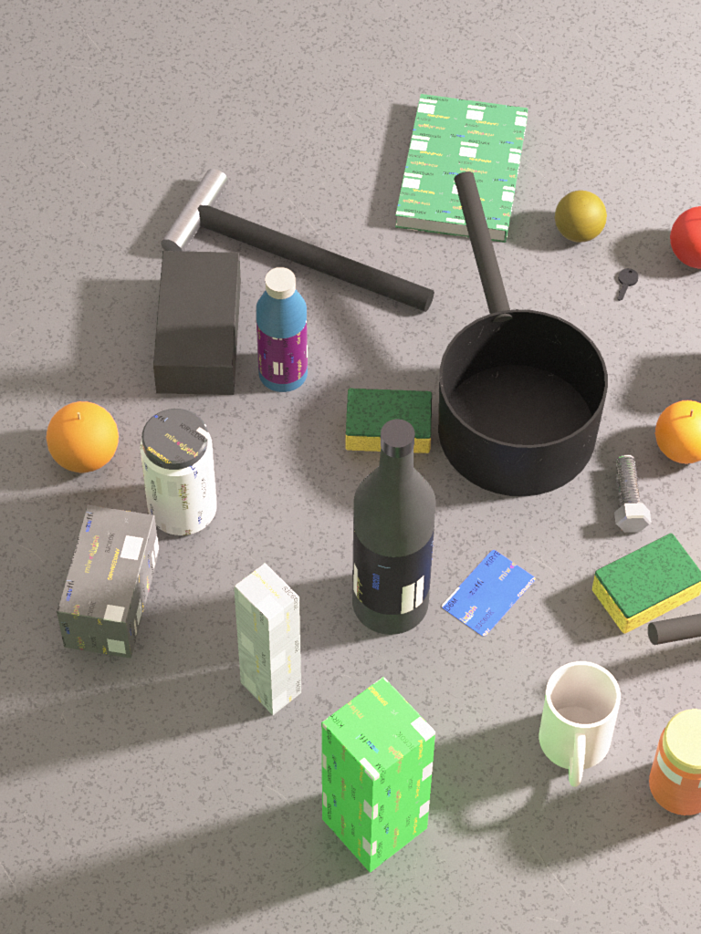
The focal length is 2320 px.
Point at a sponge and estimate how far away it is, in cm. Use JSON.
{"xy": [382, 409], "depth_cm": 238.5}
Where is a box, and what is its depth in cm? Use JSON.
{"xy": [108, 581], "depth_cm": 222.8}
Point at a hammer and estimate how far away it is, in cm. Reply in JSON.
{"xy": [283, 245], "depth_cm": 251.3}
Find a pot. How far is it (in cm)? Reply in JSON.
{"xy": [517, 385], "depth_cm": 243.9}
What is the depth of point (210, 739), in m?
2.218
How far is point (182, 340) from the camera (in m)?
2.408
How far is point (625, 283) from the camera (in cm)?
251.3
